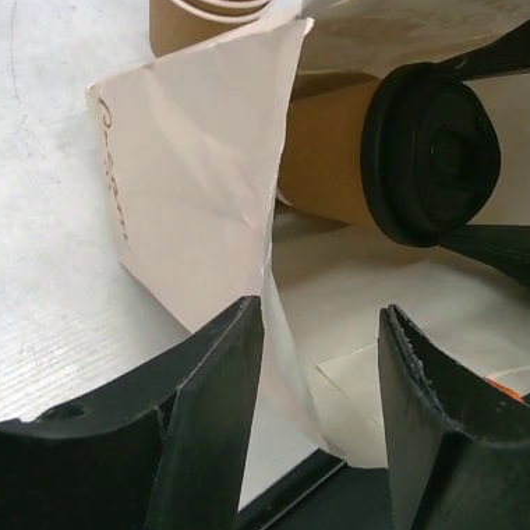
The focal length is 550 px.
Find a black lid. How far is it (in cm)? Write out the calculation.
Position in the image: (431, 152)
Endpoints: (430, 64), (430, 246)
Size in pixels = 246 - 64 = 182 px
Actual size ≈ 8.2 cm
Depth = focal length × actual size / size in pixels = 550 × 8.2 / 182 = 24.8 cm
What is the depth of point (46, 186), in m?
0.358
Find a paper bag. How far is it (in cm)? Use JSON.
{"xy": [505, 332], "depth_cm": 23.2}
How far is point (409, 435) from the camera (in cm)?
8.4
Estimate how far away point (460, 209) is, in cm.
26.2
